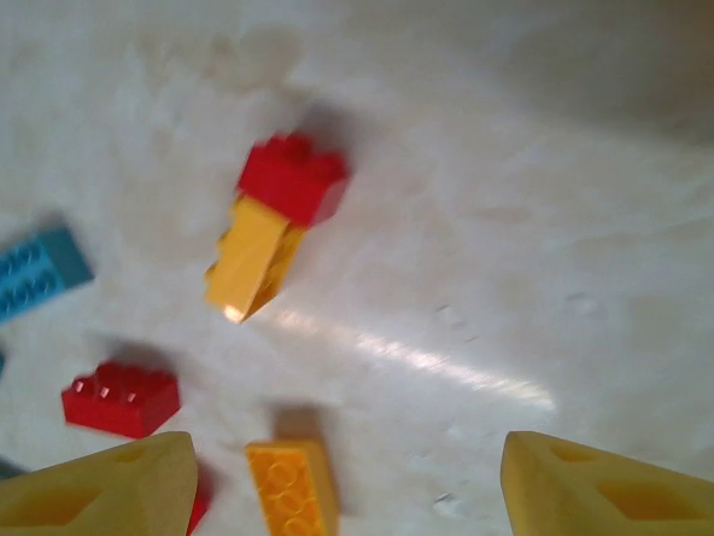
Measure the straight-line distance from the orange lego at [293, 494] to the point at [51, 215].
(1) 7.4 in (2) 10.5 in
1
Which of these two is further from the camera: the point at [501, 67], the orange lego at [293, 494]?
(1) the orange lego at [293, 494] (2) the point at [501, 67]
1
How far apart, point to point, are the point at [545, 491] and the point at [557, 477]? Give it in inches.
0.2 in
